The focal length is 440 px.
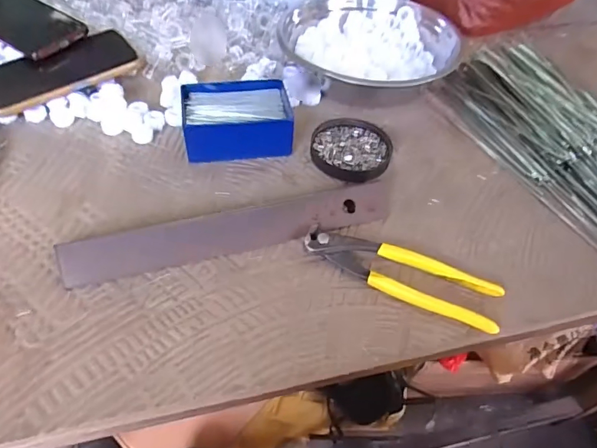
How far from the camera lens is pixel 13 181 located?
1.397ft

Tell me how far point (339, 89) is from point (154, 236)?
29.3 centimetres

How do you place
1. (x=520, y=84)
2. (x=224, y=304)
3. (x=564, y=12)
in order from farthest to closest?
(x=564, y=12) > (x=520, y=84) > (x=224, y=304)

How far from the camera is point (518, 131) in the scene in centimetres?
51.4

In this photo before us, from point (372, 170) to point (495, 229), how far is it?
133 millimetres

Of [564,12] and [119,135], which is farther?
[564,12]

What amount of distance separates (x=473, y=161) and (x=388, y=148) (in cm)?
9.7

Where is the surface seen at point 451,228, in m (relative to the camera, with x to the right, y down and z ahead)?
(0.146, 0.004, 0.421)

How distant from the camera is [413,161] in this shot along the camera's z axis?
477 mm

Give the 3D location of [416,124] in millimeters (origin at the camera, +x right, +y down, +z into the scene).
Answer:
(140, -119, 524)

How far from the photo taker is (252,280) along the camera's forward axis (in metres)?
0.367

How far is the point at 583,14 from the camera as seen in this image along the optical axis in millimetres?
767

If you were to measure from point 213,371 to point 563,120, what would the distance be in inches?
18.04

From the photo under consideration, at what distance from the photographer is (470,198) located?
0.445m

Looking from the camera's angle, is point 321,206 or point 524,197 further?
point 524,197

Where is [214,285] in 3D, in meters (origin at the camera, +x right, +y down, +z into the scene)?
(-0.069, 0.050, 0.363)

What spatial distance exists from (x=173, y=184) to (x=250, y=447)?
0.751 m

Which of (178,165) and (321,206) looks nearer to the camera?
(321,206)

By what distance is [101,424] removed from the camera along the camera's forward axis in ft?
0.962

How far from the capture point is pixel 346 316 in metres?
0.350

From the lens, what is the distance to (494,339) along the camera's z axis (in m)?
0.351

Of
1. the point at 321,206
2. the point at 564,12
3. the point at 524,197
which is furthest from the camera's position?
the point at 564,12

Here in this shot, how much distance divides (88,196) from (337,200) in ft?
0.775
